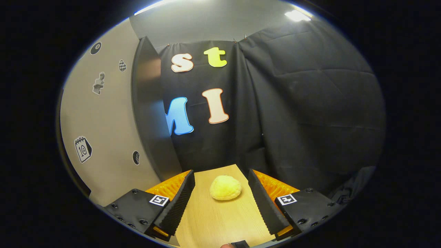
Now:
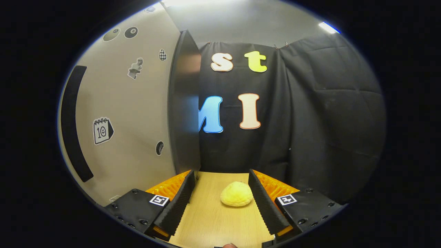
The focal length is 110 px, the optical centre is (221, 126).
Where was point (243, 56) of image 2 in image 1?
[202, 54]
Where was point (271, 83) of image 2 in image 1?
[232, 75]
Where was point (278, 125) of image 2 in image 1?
[246, 114]
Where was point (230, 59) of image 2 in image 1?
[190, 58]
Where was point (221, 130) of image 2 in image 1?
[192, 129]
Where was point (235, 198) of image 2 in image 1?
[224, 191]
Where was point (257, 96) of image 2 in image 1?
[220, 90]
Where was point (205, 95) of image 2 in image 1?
[169, 98]
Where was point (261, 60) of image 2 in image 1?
[220, 55]
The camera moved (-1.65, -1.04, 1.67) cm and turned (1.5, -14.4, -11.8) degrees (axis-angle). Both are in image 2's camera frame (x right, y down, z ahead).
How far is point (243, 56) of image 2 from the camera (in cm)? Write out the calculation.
Match in image 1: (202, 54)
Lens distortion: too large to triangulate
Depth by eye ≈ 81.2 cm
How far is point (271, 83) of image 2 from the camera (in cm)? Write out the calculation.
Match in image 1: (232, 75)
Lens distortion: too large to triangulate
Depth by eye ≈ 80.4 cm
